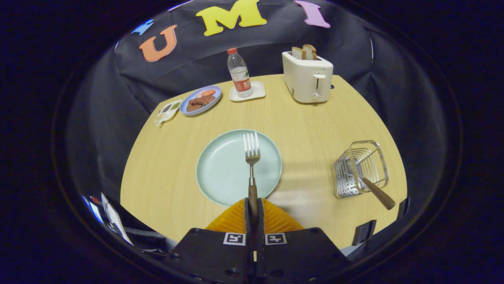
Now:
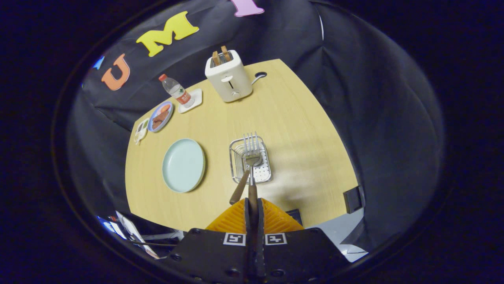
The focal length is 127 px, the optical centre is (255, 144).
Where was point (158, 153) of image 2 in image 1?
[188, 141]
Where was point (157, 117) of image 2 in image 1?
[197, 99]
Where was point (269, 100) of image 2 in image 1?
[343, 112]
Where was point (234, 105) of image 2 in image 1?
[308, 107]
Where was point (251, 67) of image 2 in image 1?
hidden
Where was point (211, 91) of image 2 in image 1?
[277, 87]
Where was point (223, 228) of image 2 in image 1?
on the gripper
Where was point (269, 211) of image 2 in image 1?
on the gripper
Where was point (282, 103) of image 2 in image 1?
[356, 118]
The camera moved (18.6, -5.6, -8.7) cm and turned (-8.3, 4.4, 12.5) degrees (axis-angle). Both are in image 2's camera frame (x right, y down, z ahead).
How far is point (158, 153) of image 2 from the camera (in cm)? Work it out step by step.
Same point in image 1: (188, 141)
Lens distortion: too large to triangulate
Depth by eye ~ 44.5 cm
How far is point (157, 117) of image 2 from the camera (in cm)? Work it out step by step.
Same point in image 1: (197, 99)
Lens distortion: too large to triangulate
Depth by eye ~ 50.6 cm
